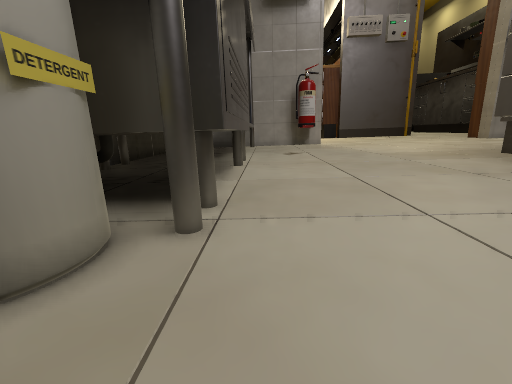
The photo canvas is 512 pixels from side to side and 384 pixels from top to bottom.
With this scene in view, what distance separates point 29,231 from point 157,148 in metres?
1.61

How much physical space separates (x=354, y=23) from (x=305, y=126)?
2065mm

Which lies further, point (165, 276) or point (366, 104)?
point (366, 104)

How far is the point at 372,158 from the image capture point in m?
1.12

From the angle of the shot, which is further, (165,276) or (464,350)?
(165,276)

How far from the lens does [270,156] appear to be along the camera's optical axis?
1368 mm

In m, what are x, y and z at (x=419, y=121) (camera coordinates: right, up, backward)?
(3.147, 1.357, -4.832)

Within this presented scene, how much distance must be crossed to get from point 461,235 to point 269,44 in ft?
7.43

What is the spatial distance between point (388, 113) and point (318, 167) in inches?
126.09

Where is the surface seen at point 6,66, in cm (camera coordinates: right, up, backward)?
(-19.8, 9.9, -19.9)

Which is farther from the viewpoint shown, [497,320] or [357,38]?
[357,38]

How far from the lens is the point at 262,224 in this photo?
1.234 ft

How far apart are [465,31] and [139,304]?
6.02 m

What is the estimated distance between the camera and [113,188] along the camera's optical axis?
0.68m

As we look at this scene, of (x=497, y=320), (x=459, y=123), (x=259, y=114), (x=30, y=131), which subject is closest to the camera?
(x=497, y=320)

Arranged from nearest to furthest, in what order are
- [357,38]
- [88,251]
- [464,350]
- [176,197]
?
[464,350] → [88,251] → [176,197] → [357,38]

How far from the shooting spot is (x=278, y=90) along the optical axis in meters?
2.24

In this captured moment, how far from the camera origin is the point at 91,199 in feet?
0.92

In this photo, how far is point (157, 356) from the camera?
0.16 meters

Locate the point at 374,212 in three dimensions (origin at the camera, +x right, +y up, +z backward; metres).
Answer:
(0.194, -0.034, -0.411)

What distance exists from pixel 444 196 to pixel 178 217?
0.49m

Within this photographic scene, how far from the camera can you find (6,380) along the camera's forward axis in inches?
5.76

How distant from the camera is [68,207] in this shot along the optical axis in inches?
9.82
